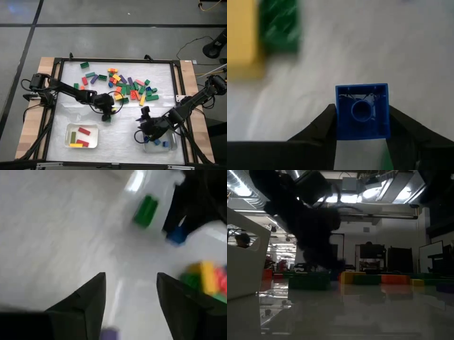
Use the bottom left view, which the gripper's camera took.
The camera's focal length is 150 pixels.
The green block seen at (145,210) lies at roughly 29.1 cm from the camera.
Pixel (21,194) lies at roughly 23.5 cm from the camera.
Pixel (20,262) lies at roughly 21.0 cm from the camera.
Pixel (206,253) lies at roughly 35.1 cm from the camera.
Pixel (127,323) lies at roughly 24.0 cm from the camera.
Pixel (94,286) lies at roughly 8.1 cm from the camera.
